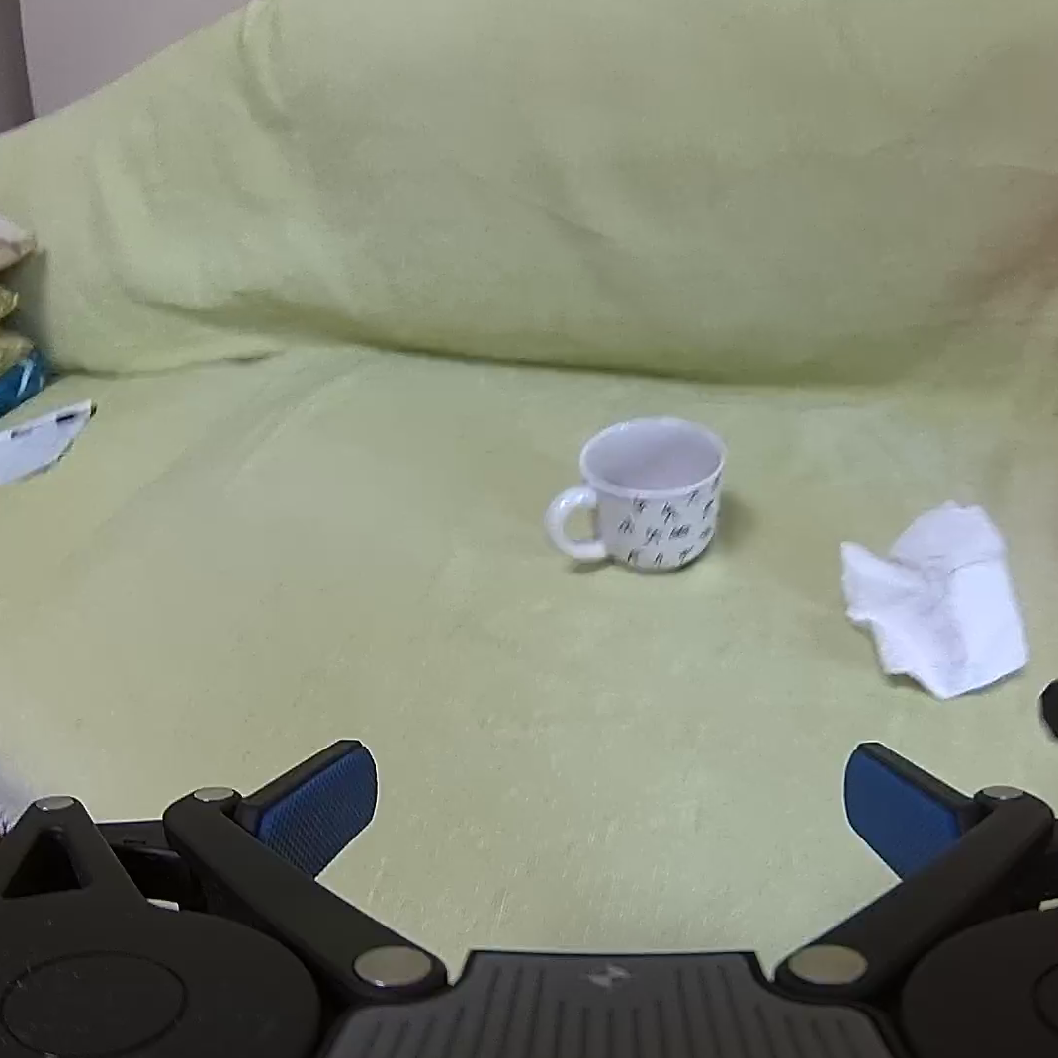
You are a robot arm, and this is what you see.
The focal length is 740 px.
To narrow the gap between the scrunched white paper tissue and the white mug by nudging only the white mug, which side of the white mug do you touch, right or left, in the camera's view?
left
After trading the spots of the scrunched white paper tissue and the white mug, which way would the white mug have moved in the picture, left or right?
right
